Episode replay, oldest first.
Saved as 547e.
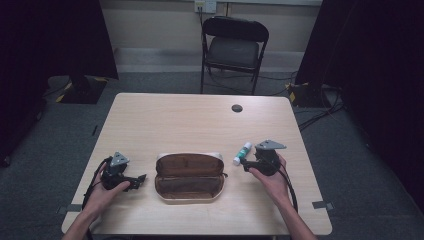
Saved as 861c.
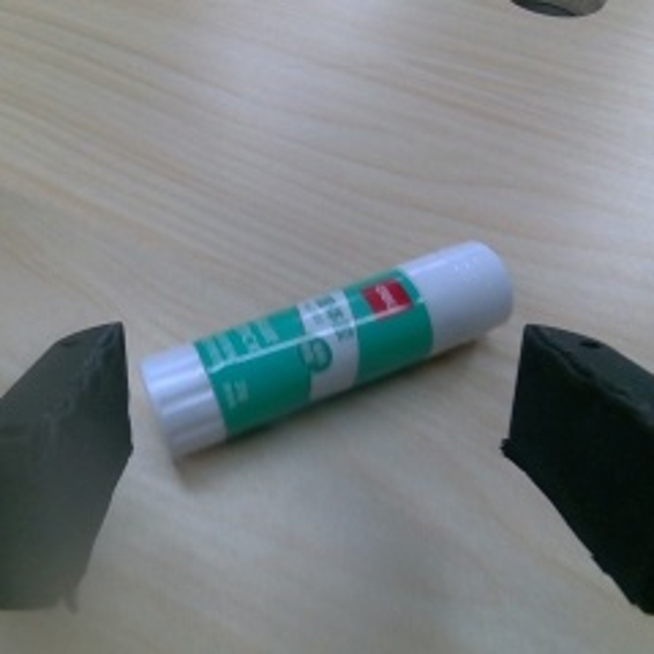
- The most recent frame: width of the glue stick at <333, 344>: 0.024 m.
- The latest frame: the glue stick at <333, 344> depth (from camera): 0.144 m.
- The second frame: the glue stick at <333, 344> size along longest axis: 0.096 m.
